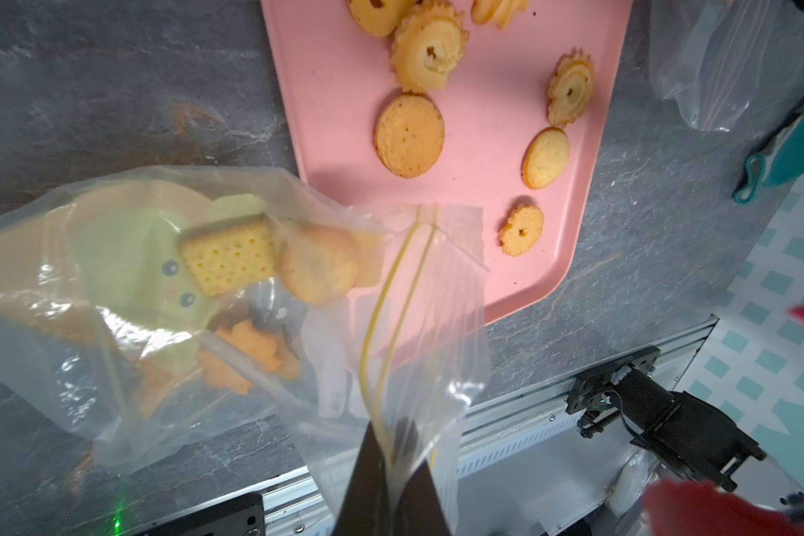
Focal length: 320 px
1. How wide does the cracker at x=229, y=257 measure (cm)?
~4.1 cm
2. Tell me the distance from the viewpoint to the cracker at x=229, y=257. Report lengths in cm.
~15.8 cm
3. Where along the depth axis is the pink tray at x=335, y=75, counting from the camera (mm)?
~155 mm
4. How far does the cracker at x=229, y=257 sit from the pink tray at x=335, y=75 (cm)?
~9.7 cm
